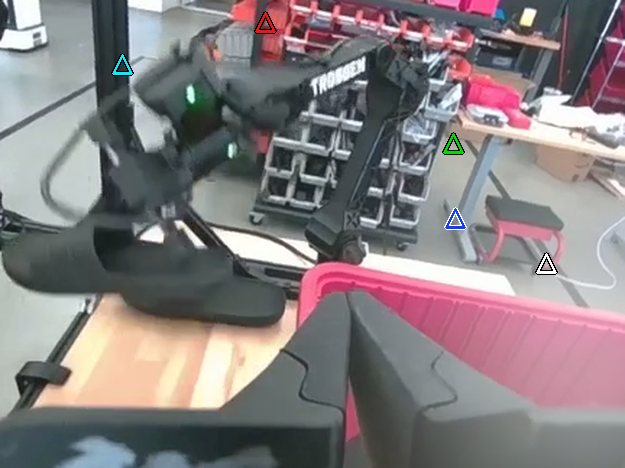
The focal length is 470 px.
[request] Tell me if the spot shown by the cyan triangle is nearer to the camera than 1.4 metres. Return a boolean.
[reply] true
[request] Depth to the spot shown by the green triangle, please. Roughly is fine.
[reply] about 4.2 metres
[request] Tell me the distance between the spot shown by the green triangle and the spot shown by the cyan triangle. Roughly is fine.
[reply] about 3.9 metres
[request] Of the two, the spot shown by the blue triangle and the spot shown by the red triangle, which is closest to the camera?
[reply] the spot shown by the red triangle
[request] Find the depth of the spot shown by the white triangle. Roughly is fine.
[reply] about 2.6 metres
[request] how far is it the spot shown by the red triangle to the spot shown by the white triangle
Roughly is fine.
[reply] about 2.0 metres
